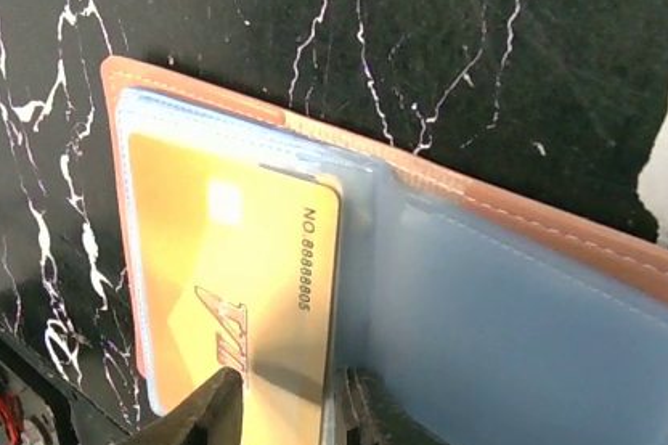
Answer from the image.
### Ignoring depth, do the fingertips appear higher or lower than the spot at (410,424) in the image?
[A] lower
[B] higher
B

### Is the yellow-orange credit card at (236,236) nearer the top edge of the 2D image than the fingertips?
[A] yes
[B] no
A

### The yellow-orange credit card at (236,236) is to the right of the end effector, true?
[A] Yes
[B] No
B

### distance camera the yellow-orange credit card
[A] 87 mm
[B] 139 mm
B

